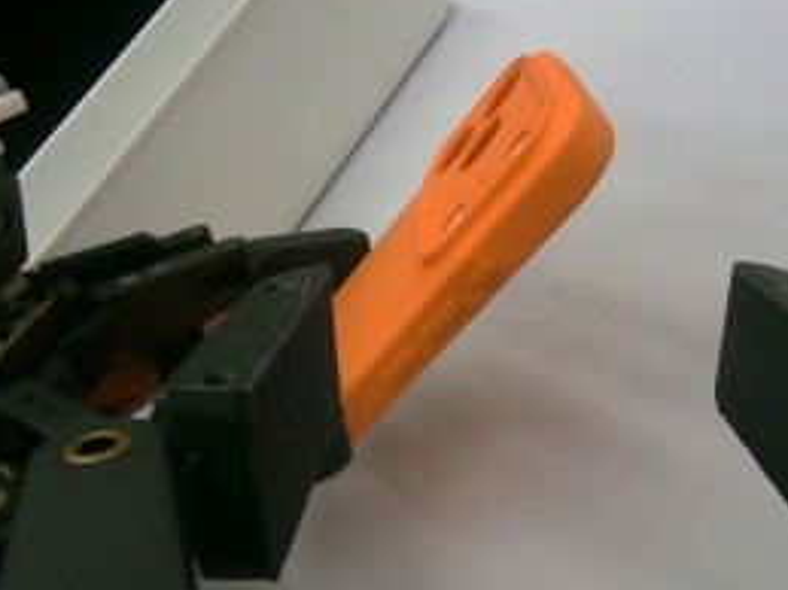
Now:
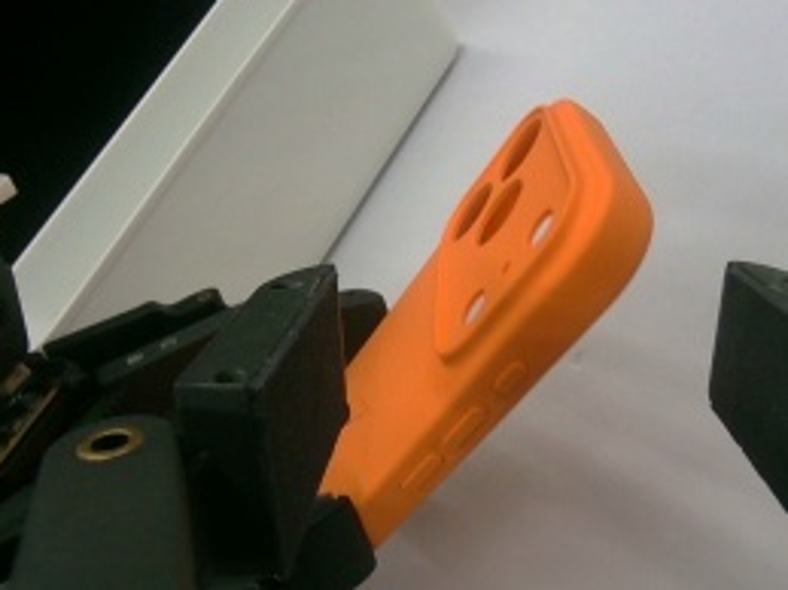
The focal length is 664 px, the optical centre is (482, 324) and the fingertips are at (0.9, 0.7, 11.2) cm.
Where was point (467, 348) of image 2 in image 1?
[445, 250]
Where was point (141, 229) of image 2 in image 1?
[141, 148]
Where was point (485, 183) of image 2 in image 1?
[469, 125]
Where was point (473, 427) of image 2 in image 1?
[448, 320]
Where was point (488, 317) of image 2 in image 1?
[465, 223]
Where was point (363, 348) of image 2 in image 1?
[347, 280]
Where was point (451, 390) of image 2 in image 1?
[429, 287]
